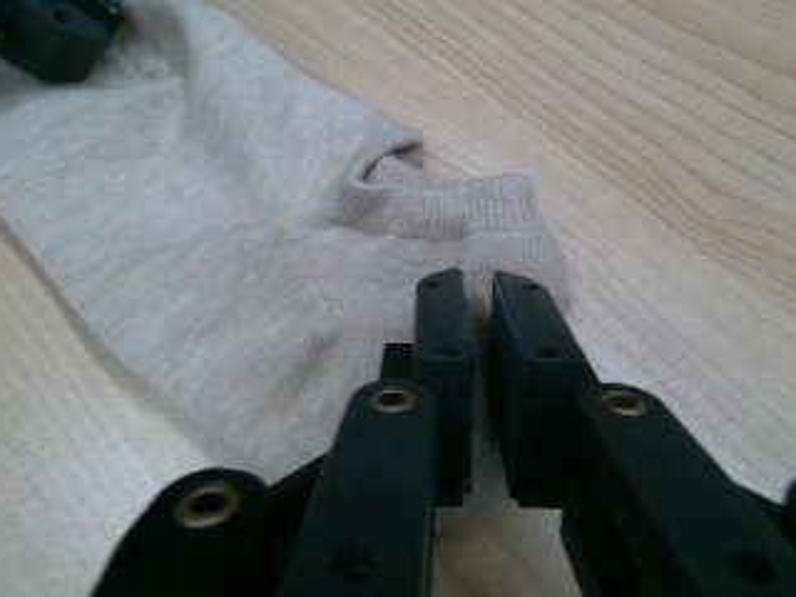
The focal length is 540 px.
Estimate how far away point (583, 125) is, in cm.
14.7
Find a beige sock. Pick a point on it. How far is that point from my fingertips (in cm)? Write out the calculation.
Where the fingertips would meet: pixel (474, 329), depth ≈ 11.2 cm
Beige sock: pixel (232, 220), depth ≈ 11.0 cm
Forward = object depth - fingertip depth = 11.0 - 11.2 = -0.2 cm
Right of the fingertips ≈ -5.0 cm
Down from the fingertips ≈ -2.2 cm
Distance = √(forward² + right² + down²) = √((-0.2)² + (-5.0)² + (-2.2)²) = 5.5 cm
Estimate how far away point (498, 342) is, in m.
0.088
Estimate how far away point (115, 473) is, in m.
0.103
